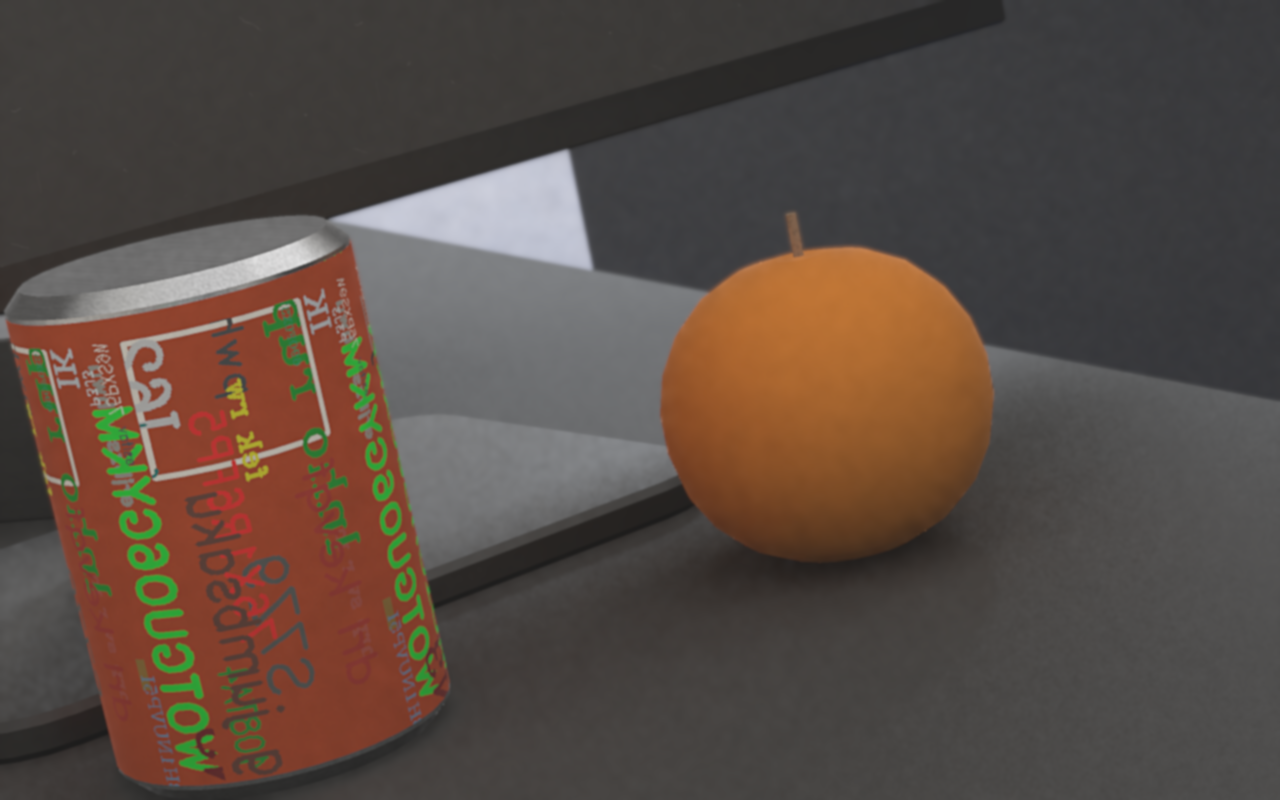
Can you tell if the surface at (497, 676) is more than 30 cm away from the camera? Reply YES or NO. YES
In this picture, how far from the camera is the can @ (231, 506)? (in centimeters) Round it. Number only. 58
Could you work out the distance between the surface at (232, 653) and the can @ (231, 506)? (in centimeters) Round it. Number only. 3
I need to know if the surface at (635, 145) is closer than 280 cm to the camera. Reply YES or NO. YES
